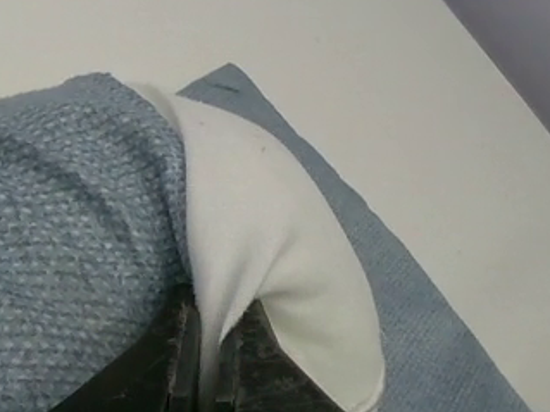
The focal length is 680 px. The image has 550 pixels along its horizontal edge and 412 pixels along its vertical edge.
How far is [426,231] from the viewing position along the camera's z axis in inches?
16.91

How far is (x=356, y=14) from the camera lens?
517 mm

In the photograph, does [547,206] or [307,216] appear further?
[547,206]

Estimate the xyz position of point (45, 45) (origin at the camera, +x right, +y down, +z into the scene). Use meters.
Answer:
(-0.120, -0.084, 0.351)

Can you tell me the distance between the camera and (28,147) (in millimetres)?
133

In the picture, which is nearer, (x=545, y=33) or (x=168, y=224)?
(x=168, y=224)

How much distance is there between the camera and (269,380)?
9.3 centimetres

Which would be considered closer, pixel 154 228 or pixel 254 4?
pixel 154 228

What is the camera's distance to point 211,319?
12.6 cm

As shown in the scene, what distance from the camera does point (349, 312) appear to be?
15.4 centimetres

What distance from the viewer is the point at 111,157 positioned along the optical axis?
0.457ft

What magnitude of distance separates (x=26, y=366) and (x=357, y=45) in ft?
1.387

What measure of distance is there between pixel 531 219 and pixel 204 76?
262mm

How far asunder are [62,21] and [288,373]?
32.0cm

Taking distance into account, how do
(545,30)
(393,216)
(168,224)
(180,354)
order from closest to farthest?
(180,354)
(168,224)
(393,216)
(545,30)

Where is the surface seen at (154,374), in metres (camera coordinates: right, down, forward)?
(-0.017, 0.024, 0.094)

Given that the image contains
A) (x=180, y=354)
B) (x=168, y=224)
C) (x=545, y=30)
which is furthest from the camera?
(x=545, y=30)

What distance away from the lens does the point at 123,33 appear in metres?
0.384

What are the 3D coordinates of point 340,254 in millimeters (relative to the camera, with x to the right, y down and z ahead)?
(15, 11, 156)

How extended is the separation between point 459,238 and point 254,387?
37.2cm

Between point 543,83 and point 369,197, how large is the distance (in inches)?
11.24

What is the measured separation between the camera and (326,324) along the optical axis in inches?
5.90

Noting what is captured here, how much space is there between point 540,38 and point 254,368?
58.4 cm
